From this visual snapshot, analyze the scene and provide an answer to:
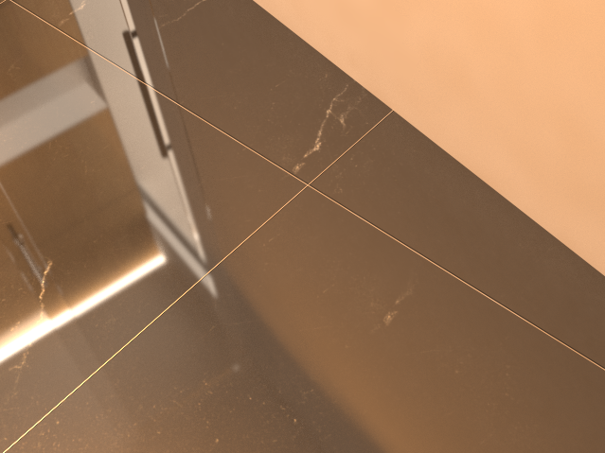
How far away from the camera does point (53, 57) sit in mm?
2549

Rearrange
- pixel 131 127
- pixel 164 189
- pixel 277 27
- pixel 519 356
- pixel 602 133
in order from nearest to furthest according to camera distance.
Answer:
pixel 602 133, pixel 519 356, pixel 164 189, pixel 131 127, pixel 277 27

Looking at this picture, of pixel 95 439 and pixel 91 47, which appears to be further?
pixel 91 47

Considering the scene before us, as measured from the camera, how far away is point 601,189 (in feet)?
5.69

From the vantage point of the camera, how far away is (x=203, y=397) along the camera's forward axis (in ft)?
5.80

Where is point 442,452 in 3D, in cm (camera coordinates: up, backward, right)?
(-45, -165, 28)

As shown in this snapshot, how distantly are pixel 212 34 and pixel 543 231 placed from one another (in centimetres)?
117

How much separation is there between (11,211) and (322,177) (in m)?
0.81

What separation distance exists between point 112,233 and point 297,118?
23.1 inches

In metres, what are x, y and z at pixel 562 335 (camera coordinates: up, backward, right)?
(-0.23, -1.79, 0.55)

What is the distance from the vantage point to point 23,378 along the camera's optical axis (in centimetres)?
184

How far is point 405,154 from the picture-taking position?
2163 mm

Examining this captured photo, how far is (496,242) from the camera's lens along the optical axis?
1.96 meters

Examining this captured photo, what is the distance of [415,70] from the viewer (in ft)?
6.82

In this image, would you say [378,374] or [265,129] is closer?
[378,374]

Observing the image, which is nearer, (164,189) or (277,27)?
(164,189)

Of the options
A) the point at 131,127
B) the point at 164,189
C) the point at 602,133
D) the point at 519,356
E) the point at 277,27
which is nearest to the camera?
the point at 602,133

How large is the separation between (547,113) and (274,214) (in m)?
0.69

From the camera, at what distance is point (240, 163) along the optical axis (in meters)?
2.20

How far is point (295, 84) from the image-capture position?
2.37 m

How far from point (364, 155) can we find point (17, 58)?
115 centimetres

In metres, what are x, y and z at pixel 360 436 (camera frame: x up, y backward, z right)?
(-0.42, -1.68, 0.12)

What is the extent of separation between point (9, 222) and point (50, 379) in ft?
1.66
